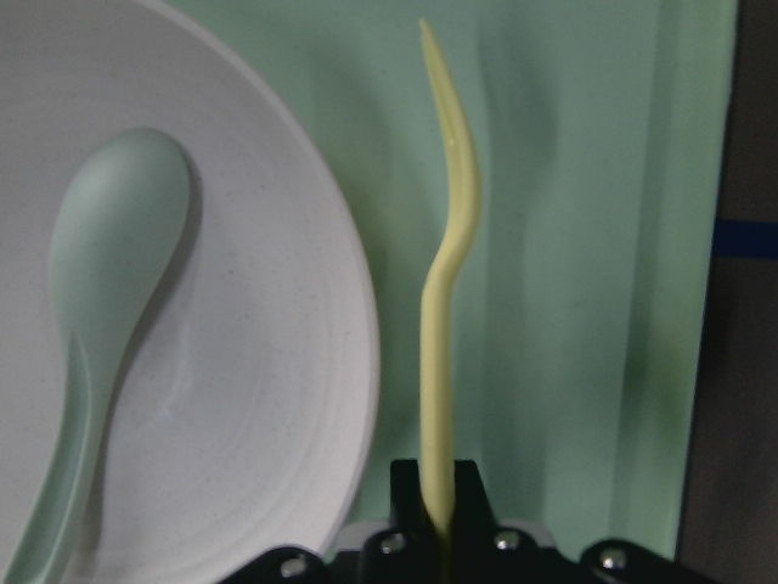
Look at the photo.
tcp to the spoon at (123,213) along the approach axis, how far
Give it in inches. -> The spoon at (123,213) is 0.3in ahead.
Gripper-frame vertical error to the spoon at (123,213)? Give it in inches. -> Move the gripper 3.2in up.
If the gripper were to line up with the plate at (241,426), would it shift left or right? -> Left for the plate at (241,426).
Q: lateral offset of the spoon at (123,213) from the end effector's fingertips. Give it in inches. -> Around 3.5in to the left.
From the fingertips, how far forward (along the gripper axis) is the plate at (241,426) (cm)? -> 1.2cm along the approach axis.
